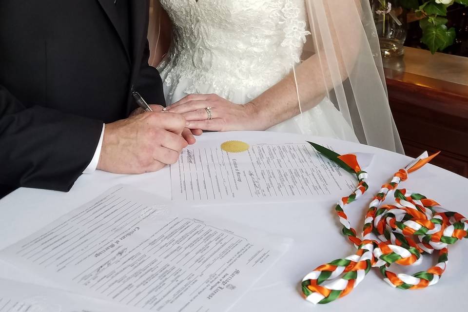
The gold embossed seal seen at (234, 146) appears at a camera distance of 1.238 metres.
Of the spot at pixel (389, 232) and the marriage certificate seen at (255, 172), the one with the larger depth is the marriage certificate seen at (255, 172).
The real-world distance between the gold embossed seal seen at (234, 146) and the marriage certificate seen at (255, 172) is approximately 0.100 metres.
